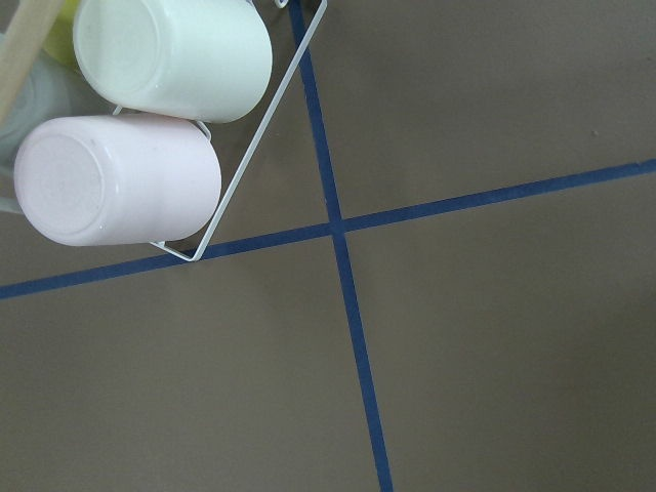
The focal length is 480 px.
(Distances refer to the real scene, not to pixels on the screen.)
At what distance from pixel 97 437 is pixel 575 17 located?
492mm

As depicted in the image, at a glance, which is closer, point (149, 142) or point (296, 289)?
point (149, 142)

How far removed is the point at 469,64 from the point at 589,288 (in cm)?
19.4

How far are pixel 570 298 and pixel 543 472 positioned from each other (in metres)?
0.133

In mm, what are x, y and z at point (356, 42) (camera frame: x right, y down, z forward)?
(21, -160, 369)

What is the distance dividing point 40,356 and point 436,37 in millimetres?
396

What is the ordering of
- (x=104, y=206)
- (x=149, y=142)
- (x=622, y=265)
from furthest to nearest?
(x=622, y=265) → (x=149, y=142) → (x=104, y=206)

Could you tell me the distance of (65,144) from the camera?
0.208m

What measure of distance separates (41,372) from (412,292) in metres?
0.296

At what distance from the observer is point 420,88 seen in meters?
0.368

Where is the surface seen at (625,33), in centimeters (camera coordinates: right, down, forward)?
(22.8, -16.6, 36.4)

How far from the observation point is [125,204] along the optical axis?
0.216m

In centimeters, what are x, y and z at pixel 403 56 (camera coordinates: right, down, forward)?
(5.8, -14.8, 36.8)

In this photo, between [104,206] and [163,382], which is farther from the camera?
[163,382]

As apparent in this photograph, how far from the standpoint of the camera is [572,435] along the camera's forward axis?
36.1 centimetres

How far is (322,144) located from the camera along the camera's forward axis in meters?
0.369

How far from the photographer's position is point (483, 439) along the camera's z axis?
36.3 cm

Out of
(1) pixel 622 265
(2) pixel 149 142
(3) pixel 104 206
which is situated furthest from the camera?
(1) pixel 622 265

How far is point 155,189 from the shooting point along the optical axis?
0.230 m

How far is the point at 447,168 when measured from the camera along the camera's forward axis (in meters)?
0.366

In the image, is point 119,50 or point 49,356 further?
point 49,356

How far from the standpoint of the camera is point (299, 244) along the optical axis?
1.209ft

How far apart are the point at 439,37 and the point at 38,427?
436 millimetres
